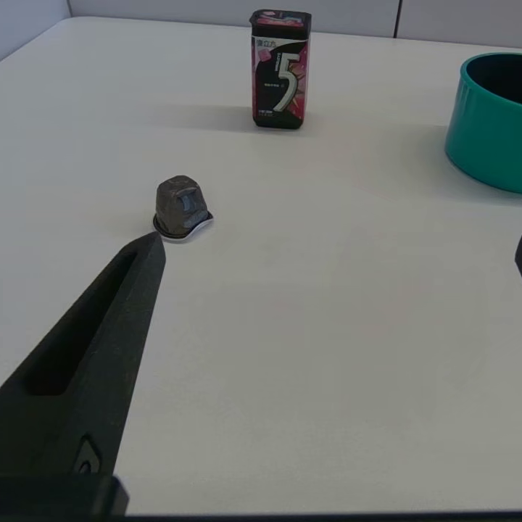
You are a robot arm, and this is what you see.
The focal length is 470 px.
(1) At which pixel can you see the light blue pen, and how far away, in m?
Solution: Light blue pen not visible
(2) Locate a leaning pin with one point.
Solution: Not in this picture
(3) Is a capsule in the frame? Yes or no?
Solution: Yes
